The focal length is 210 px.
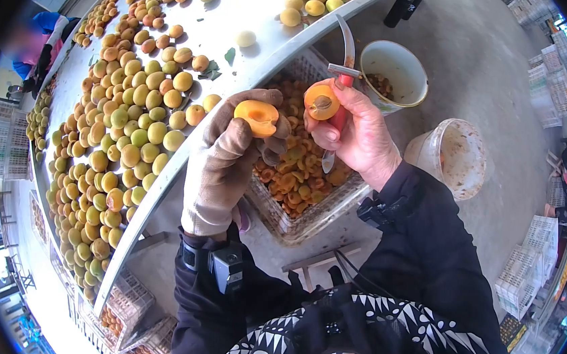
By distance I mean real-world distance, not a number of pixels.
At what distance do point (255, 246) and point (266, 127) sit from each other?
612 mm

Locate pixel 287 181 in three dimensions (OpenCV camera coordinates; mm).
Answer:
(13, 13, 639)

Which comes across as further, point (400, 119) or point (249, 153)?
point (400, 119)

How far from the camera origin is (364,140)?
0.718ft

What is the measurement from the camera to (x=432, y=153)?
0.481 meters

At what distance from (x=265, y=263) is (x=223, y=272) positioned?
547 mm

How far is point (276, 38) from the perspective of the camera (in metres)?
0.339

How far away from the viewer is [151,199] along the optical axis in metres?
0.293

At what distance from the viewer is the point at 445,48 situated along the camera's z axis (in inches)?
26.89

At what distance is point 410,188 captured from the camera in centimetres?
22.6

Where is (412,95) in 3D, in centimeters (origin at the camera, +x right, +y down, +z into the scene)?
(41.4, -26.8, 54.3)

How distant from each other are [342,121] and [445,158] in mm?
716

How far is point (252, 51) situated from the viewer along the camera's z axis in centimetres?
34.2

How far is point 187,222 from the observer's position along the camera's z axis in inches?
8.57

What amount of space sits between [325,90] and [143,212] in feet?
1.103

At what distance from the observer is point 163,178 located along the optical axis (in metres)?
0.292

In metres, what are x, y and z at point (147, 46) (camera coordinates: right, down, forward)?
(-0.320, -0.306, 0.333)

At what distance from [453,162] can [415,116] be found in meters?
0.246

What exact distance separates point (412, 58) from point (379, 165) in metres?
0.499
